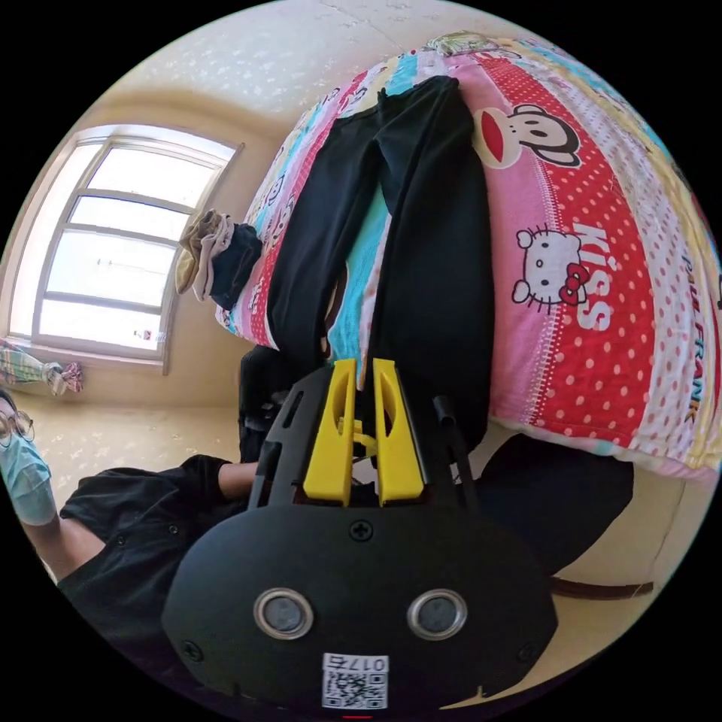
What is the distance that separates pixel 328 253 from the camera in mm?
282

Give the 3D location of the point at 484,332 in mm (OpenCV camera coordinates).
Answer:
(96, -28, 144)

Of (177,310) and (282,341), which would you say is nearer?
(282,341)

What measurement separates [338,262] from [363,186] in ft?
0.44

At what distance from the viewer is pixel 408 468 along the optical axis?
6.5 cm

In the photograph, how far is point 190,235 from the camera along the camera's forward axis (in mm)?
389

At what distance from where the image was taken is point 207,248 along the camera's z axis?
417 millimetres

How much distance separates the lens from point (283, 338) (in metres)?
0.35

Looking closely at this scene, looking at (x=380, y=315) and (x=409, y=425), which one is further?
(x=380, y=315)

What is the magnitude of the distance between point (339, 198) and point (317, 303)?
0.19 m

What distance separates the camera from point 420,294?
173 millimetres

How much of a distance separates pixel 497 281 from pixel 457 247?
0.04 metres

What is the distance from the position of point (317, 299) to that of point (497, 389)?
9.62 inches

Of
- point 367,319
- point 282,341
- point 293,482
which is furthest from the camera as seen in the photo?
point 282,341

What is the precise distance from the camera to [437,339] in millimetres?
167

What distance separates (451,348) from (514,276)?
0.269 feet

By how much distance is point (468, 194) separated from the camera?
144mm

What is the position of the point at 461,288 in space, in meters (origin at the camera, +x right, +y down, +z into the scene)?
(0.083, -0.066, 0.153)

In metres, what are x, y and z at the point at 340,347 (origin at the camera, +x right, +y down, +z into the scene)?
(-0.024, -0.029, 0.268)

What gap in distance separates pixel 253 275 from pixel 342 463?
63.0 centimetres

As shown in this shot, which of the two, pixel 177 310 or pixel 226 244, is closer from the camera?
pixel 226 244

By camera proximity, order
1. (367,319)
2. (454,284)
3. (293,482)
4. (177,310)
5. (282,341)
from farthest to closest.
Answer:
(177,310)
(282,341)
(367,319)
(454,284)
(293,482)

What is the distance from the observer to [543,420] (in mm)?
129
